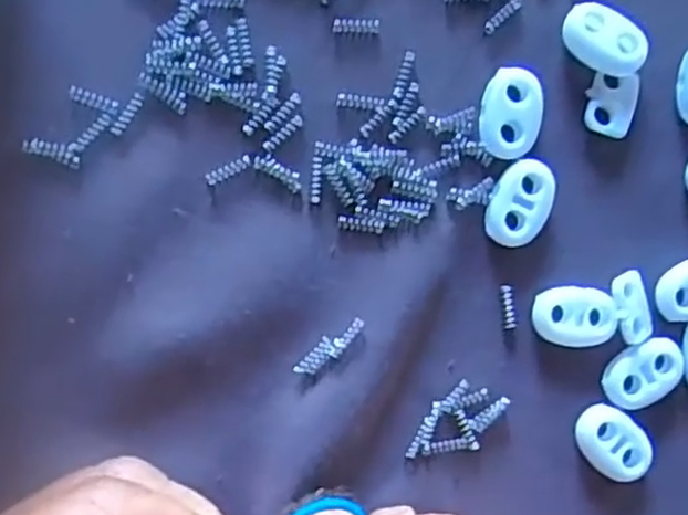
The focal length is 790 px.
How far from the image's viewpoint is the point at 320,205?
0.200 m

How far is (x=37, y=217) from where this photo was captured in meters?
0.191

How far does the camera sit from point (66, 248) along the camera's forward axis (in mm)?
192

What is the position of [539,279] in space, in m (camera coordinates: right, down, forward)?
(0.051, 0.006, 0.206)

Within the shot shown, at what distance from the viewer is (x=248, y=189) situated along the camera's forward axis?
19.8 centimetres

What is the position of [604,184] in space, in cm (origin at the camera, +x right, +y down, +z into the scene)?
(6.9, -1.9, 20.9)

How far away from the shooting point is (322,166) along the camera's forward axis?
199 millimetres

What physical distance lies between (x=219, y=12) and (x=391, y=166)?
56mm

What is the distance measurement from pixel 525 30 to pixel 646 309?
7.9 cm

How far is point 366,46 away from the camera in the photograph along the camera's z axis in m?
0.201

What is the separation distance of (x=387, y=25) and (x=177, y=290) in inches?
3.31

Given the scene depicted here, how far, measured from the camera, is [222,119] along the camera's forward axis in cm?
19.7

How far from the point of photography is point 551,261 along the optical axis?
0.207m

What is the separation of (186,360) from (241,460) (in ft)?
0.095

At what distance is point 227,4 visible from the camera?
0.196m

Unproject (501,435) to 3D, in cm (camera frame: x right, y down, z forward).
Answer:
(4.2, 4.7, 20.7)

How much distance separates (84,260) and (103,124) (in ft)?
0.108

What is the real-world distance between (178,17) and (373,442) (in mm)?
115
